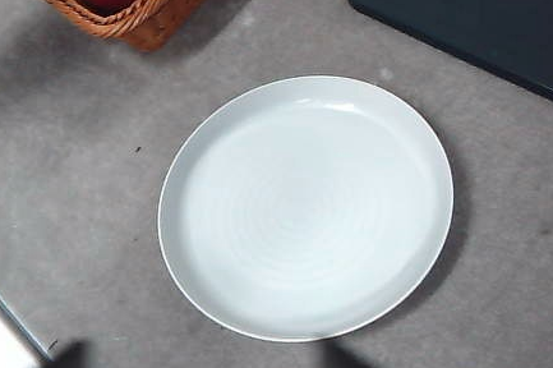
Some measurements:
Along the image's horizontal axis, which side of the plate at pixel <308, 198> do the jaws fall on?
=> Left
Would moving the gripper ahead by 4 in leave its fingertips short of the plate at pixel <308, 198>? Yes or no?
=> Yes
